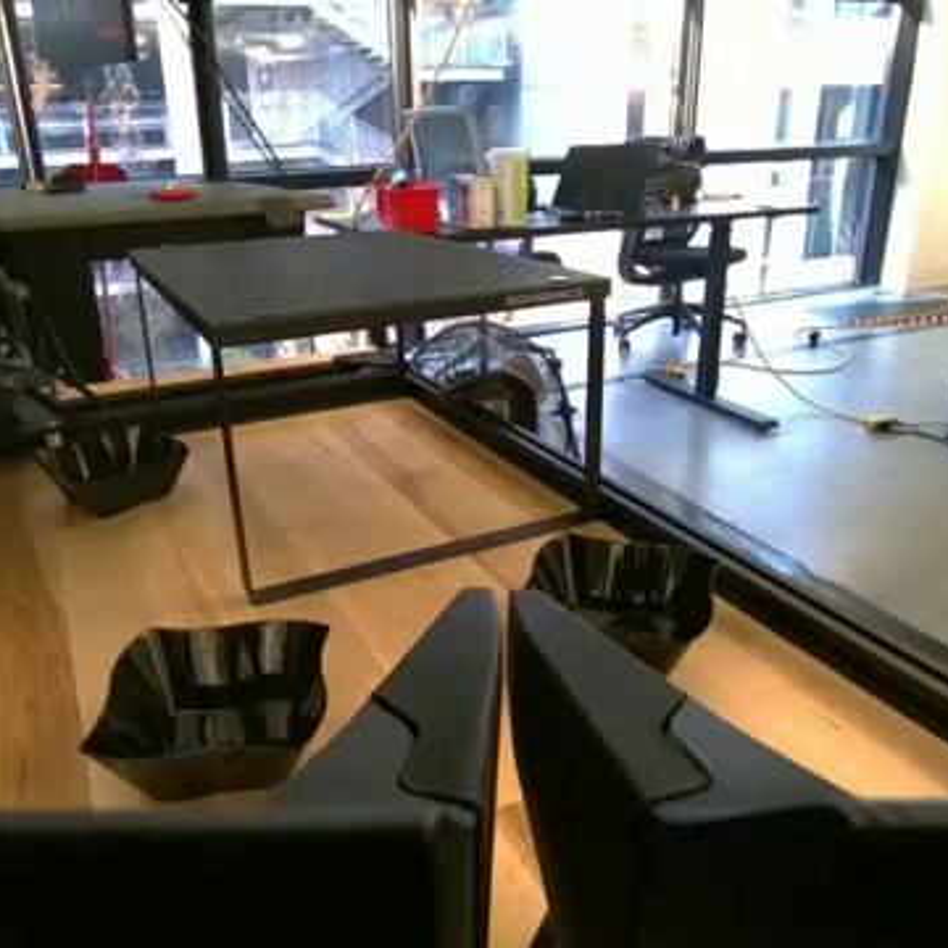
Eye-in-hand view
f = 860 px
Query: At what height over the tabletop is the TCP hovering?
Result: about 18.2 centimetres
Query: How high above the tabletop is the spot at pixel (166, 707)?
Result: about 1.7 centimetres
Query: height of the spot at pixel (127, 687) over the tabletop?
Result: about 2.8 centimetres
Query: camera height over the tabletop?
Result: about 24.3 centimetres
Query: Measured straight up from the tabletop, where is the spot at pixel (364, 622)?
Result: about 0.0 centimetres
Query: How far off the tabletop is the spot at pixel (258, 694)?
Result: about 1.8 centimetres
